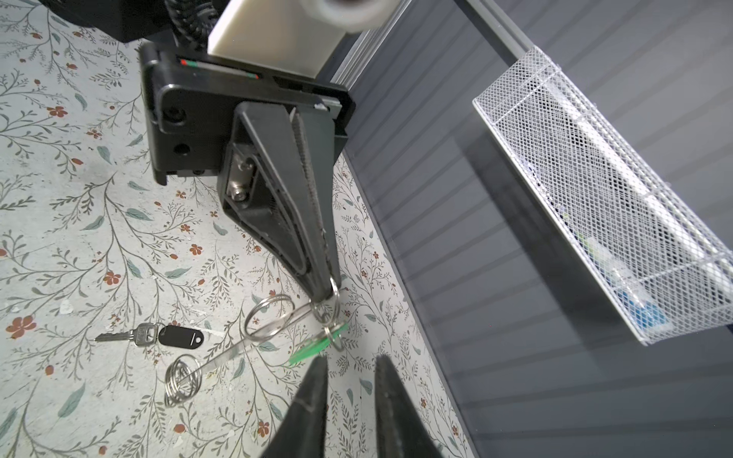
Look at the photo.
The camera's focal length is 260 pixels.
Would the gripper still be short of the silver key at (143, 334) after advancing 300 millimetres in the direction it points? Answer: no
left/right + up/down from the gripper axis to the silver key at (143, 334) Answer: 238 millimetres to the left, 154 millimetres down
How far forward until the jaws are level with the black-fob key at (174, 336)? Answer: 161 millimetres
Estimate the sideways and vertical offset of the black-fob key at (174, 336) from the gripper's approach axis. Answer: 214 millimetres to the left, 168 millimetres down
